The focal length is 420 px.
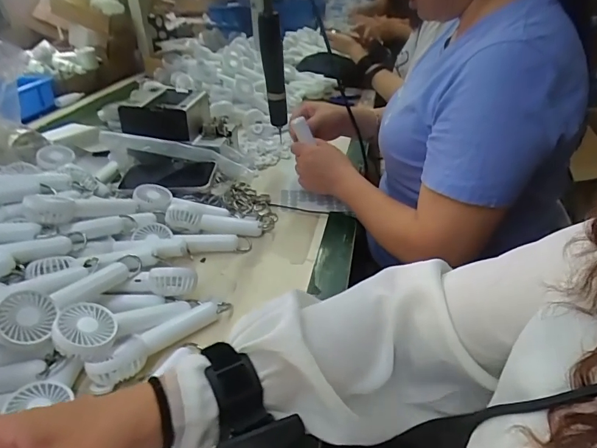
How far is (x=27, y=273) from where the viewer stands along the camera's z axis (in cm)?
49.6

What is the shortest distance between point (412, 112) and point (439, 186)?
0.125 metres

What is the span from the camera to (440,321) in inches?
12.50

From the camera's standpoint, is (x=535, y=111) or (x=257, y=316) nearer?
(x=257, y=316)

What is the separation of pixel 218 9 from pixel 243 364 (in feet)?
7.628

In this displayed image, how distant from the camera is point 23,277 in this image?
1.609ft

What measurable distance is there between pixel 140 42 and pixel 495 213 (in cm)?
147.5

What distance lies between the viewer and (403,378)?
1.194ft

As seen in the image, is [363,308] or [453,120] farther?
[453,120]

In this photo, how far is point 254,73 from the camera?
115.5 centimetres

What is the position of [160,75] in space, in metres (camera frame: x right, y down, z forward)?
(-0.439, -0.473, 1.341)

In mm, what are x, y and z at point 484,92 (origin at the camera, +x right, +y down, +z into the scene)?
(203, -144, 457)

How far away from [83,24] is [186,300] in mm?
1338

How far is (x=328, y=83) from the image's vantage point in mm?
1278

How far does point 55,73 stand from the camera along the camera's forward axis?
129.1cm

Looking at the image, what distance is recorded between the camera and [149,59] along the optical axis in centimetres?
157.0

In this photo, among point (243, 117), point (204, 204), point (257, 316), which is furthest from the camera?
point (243, 117)

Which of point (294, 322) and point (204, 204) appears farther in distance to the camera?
point (204, 204)

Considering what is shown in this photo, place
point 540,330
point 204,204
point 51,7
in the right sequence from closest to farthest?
point 540,330, point 204,204, point 51,7

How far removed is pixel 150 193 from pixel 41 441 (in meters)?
0.449

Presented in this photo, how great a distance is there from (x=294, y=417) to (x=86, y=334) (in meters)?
0.229

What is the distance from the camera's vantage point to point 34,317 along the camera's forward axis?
422 millimetres

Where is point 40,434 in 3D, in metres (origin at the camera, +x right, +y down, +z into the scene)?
(-0.158, 0.129, 0.260)
